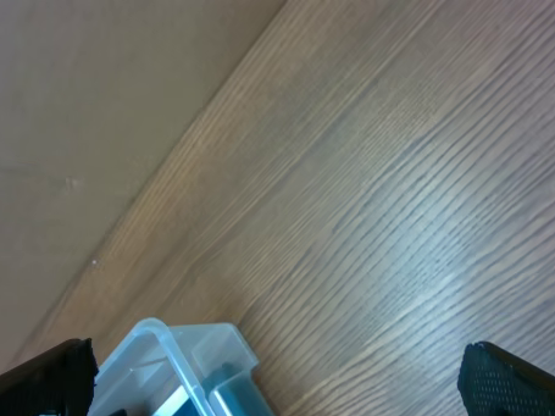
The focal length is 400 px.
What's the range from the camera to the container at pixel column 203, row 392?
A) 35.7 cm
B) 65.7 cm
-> A)
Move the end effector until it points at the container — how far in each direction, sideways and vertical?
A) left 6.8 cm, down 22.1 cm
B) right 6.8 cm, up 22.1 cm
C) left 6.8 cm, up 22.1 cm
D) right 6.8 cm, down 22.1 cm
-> A)
